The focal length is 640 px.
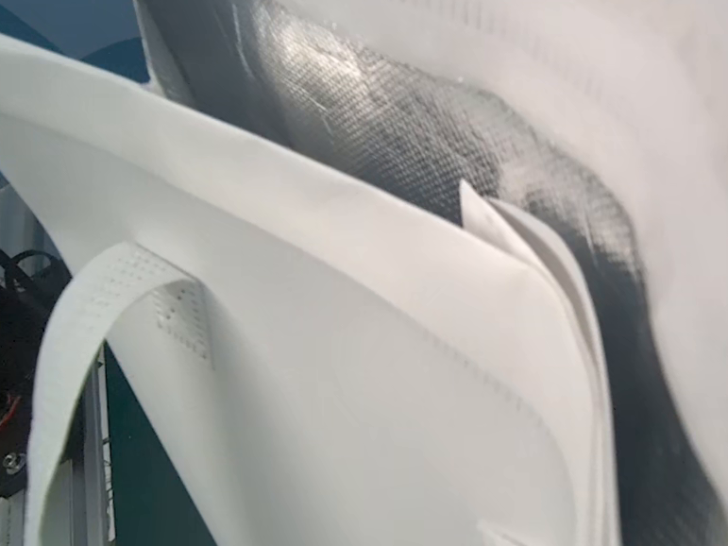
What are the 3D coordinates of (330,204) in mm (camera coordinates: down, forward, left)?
(-11, 113, 4)

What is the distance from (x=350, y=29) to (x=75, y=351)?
0.421ft

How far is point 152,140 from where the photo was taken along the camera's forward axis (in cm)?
14.7

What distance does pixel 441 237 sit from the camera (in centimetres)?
9.6

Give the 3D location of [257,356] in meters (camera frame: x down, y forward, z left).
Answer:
(0.019, 0.164, 0.023)

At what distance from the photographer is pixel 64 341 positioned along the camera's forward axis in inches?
8.17

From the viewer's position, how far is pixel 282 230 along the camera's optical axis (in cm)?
12.9

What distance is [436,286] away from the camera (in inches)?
4.03

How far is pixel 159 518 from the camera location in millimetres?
424

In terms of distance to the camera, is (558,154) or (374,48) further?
(374,48)

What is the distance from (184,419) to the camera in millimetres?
201

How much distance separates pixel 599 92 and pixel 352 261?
0.051 metres

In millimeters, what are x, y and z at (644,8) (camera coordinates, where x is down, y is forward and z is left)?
(-28, 67, -31)

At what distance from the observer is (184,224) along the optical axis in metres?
0.159

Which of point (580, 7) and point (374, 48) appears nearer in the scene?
point (580, 7)

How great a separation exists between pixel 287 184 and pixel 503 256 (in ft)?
0.149

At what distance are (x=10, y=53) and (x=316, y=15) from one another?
0.232 feet

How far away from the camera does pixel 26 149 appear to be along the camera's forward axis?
0.184m

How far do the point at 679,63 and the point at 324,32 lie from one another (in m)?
0.082

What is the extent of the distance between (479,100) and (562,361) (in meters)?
0.044

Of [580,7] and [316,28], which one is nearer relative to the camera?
[580,7]
